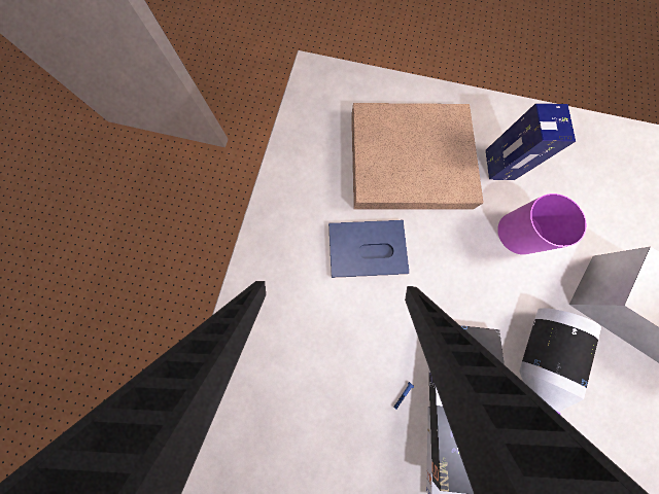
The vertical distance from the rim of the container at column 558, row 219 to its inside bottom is 59 millimeters.
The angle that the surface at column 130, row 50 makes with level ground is 90 deg.
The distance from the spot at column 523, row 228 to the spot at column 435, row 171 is 133 millimeters.
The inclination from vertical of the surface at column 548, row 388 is 39 deg.
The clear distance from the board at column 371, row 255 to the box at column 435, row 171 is 19 millimeters.
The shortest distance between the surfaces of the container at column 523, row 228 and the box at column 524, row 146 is 49 millimeters.
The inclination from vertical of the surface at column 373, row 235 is 90 deg.
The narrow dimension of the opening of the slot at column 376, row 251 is 21 millimeters.
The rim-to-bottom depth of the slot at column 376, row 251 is 8 millimeters.
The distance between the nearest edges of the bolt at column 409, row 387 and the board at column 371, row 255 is 136 millimeters.
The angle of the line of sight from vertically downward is 12 deg.
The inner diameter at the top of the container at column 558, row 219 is 65 millimeters.
